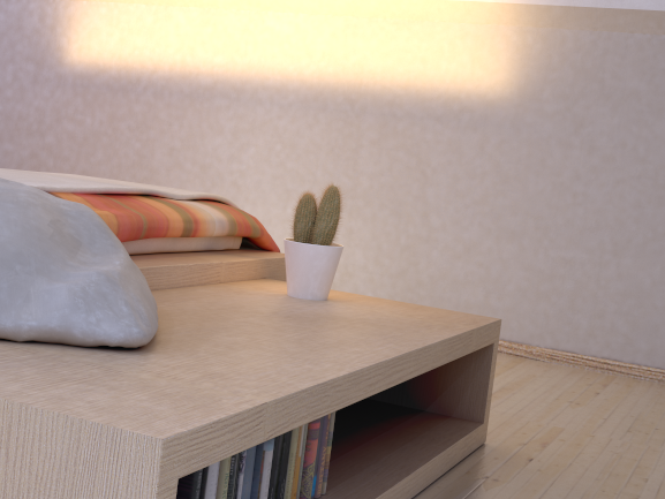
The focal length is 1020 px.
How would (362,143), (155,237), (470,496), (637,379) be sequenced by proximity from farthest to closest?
(362,143) → (637,379) → (155,237) → (470,496)

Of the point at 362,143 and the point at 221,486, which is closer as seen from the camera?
the point at 221,486

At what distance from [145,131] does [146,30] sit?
45 cm

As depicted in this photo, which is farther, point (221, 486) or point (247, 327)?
point (247, 327)

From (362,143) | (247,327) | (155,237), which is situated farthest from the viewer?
(362,143)

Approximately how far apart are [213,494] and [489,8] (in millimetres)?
2849

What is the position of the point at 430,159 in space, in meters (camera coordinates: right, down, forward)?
(0.38, -0.35, 3.99)

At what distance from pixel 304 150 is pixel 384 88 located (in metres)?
0.42

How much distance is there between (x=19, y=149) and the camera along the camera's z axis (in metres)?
4.79

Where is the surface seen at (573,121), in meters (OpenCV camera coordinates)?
(0.89, -0.47, 3.77)

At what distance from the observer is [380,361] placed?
1.72 metres

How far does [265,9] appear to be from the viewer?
4.26m

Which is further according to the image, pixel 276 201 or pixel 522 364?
pixel 276 201

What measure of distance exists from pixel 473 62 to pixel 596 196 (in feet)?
2.29

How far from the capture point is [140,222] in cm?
229

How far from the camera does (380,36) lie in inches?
160

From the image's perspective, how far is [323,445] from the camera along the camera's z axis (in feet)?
5.73

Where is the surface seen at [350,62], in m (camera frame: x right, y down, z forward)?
(0.07, -0.76, 4.11)

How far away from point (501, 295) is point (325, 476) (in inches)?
87.8

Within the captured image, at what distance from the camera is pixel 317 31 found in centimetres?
417

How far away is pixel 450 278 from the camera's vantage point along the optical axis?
3.97 metres

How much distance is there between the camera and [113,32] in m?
4.57

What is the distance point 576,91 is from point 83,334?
8.81 feet
